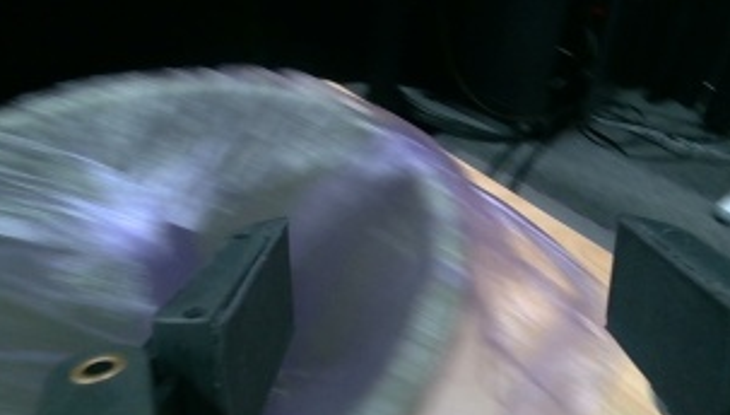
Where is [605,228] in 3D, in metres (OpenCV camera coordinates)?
(0.679, 0.058, 1.425)

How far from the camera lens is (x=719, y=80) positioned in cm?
173.6

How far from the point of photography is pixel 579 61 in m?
1.67

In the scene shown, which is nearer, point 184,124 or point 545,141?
point 184,124

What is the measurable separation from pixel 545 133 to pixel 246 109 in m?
1.66

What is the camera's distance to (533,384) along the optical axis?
13.64 inches

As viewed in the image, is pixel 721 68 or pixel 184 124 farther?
pixel 721 68

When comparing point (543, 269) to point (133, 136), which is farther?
point (543, 269)

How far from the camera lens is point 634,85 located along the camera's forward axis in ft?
6.61

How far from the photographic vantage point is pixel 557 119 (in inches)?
66.99

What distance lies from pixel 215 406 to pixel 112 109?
200 millimetres

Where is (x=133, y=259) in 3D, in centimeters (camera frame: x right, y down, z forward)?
(-9.6, 2.2, 22.5)

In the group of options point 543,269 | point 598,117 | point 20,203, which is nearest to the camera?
point 20,203

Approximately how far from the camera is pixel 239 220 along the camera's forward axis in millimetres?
233

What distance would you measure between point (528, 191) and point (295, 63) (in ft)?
2.64

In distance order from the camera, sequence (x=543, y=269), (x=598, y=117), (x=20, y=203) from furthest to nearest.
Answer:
1. (x=598, y=117)
2. (x=543, y=269)
3. (x=20, y=203)

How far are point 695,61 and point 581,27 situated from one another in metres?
0.58

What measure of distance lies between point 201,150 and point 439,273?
129mm

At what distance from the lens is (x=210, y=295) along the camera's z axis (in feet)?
0.25

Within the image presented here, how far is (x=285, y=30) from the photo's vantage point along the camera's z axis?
1531 mm

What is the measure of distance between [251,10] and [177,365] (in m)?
1.50

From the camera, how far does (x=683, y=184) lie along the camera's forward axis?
1.56 meters

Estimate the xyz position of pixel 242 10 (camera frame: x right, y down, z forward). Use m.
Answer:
(-0.324, -0.524, 1.426)
